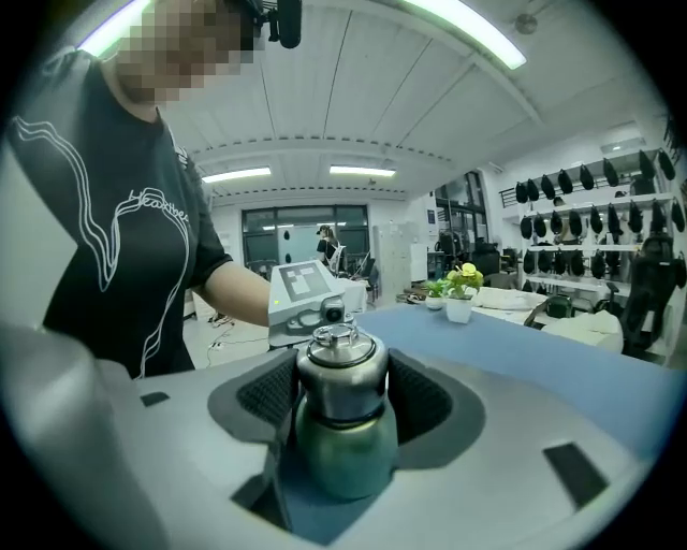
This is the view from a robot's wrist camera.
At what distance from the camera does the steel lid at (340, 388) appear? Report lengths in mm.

Looks like 68 mm.

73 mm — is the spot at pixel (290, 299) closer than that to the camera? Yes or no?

no

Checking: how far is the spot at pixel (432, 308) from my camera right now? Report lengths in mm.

It's about 505 mm away.

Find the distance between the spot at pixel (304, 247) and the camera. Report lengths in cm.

Around 435.1 cm.

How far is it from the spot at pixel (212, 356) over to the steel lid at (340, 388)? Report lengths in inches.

It's about 93.2 in.

